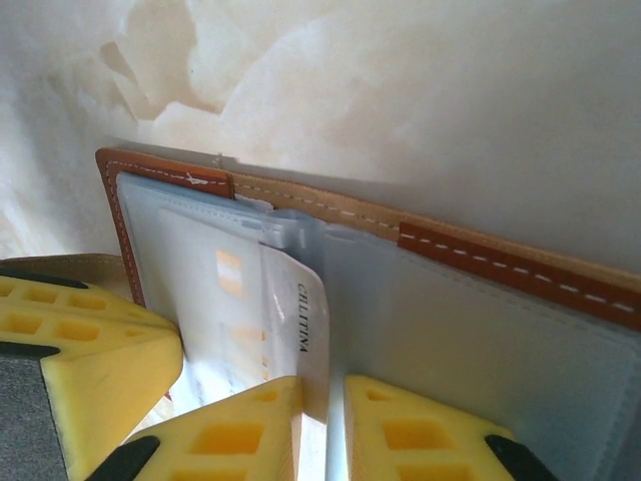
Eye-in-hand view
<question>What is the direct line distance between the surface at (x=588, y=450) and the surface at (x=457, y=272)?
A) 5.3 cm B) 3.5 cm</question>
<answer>B</answer>
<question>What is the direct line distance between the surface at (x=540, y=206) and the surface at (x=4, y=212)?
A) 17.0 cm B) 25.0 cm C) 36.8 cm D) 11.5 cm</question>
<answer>B</answer>
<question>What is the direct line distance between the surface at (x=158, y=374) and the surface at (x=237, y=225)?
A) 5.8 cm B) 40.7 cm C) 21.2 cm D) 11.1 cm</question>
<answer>A</answer>
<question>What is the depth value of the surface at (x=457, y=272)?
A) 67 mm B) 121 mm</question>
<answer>A</answer>
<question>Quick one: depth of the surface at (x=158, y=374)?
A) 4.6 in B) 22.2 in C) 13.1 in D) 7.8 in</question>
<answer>A</answer>
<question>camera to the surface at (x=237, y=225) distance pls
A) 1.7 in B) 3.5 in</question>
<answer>B</answer>
